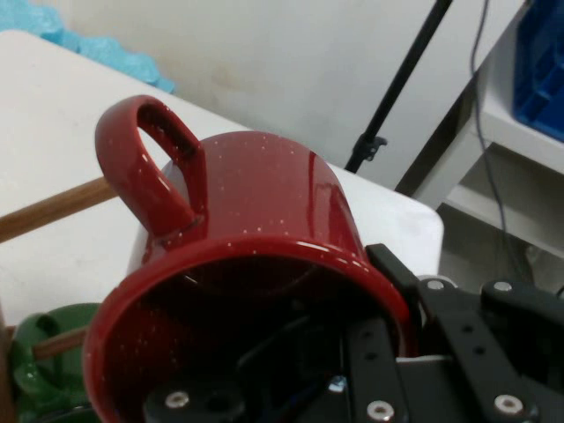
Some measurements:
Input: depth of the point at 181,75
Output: It's 43.4 inches away.
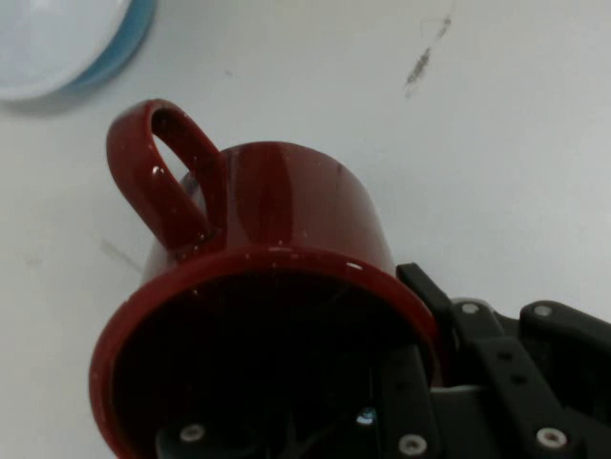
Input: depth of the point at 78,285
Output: It's 14.8 inches away.
